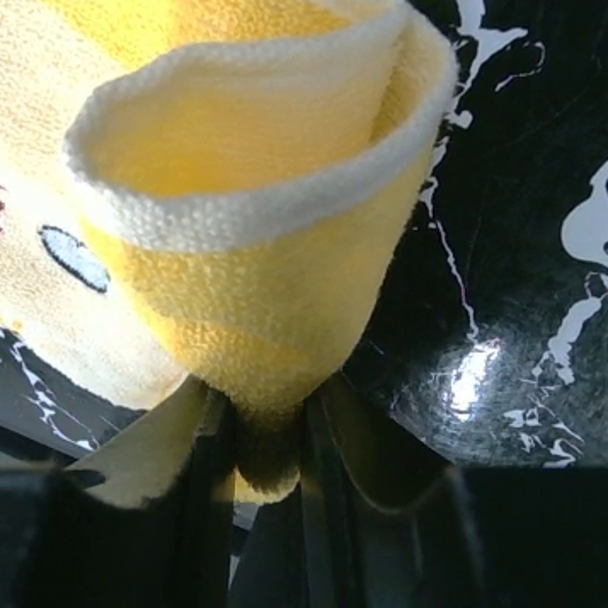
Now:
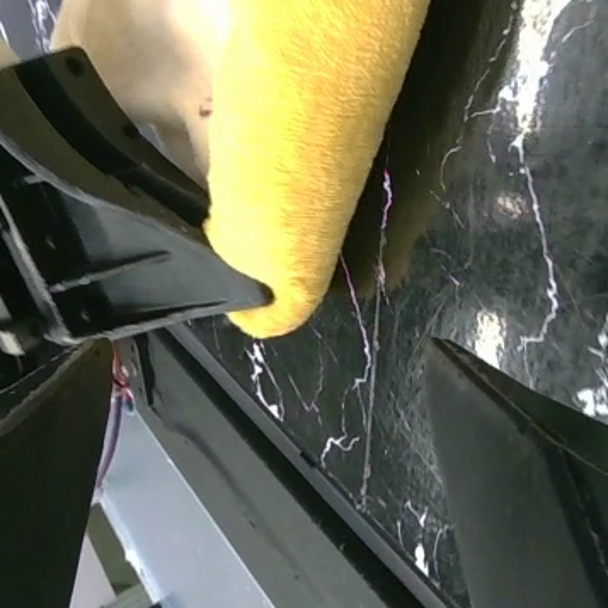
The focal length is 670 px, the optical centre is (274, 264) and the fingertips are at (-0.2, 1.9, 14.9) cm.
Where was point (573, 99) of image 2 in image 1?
[508, 152]
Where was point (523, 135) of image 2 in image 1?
[434, 189]
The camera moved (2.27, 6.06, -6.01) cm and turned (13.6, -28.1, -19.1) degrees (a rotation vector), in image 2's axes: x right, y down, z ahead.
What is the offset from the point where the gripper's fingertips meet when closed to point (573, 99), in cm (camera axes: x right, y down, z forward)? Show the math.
Match in image 1: (508, 152)
Lens distortion: small
Without the rotation = (508, 152) rotated by (-13.6, 28.1, 19.1) degrees = (1004, 488)
Shift in x = 1004 - 573 = 431 px
Pixels from centre = 1004 - 274 = 730 px
Depth = (focal length * move right - pixels from centre * move ahead) / shift = (670 * 2.27 - 730 * (-6.01)) / 431 = (1520.9 - (-4387.3)) / 431 = 5908.2 / 431 = 13.7 cm
Right of the camera = (x - centre x) * depth / focal length = (573 - 274) * 13.7 / 670 = 6.1 cm
Down from the camera = (y - centre y) * depth / focal length = (99 - 264) * 13.7 / 670 = -3.4 cm
From the fingertips = (right, down, depth) - fingertips = (6.1, -3.4, 13.7) - (-0.2, 1.9, 14.9) = (6.3, -5.3, -1.2) cm
Would closing now pinch that exact spot? no
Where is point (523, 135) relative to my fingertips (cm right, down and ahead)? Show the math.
Match in image 1: (434, 189)
Lens distortion: small
Without the rotation = (434, 189) rotated by (-13.6, 28.1, 19.1) degrees = (859, 494)
Shift in y = 494 - 135 = 359 px
Pixels from centre = 494 - 264 = 230 px
Depth = (focal length * move down - pixels from centre * move ahead) / shift = (670 * 6.06 - 230 * (-6.01)) / 359 = (4060.2 - (-1382.3)) / 359 = 5442.5 / 359 = 15.2 cm
Right of the camera = (x - centre x) * depth / focal length = (523 - 274) * 15.2 / 670 = 5.6 cm
Down from the camera = (y - centre y) * depth / focal length = (135 - 264) * 15.2 / 670 = -2.9 cm
From the fingertips = (right, down, depth) - fingertips = (5.6, -2.9, 15.2) - (-0.2, 1.9, 14.9) = (5.8, -4.8, 0.3) cm
Would closing now pinch that exact spot? no
